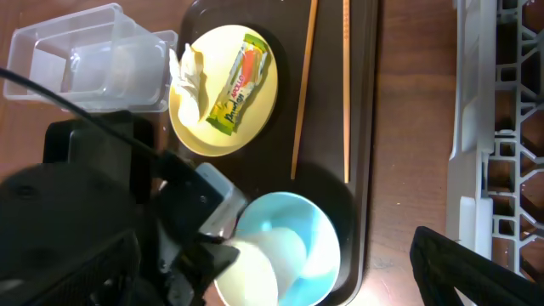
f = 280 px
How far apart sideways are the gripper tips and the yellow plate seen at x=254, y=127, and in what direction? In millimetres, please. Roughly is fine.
That's 21mm left.

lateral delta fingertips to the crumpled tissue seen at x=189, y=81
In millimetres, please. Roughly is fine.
Close to 117mm left.

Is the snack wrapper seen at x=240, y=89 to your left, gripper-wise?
yes

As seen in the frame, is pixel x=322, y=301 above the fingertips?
No.

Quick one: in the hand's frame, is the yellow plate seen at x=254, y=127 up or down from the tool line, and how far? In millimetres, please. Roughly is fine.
The gripper should go 51mm down.

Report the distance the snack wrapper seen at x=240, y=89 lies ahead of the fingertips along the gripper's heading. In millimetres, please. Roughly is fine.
305mm along the approach axis.

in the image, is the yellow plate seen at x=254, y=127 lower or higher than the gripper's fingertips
In the image, the yellow plate seen at x=254, y=127 appears higher than the gripper's fingertips.

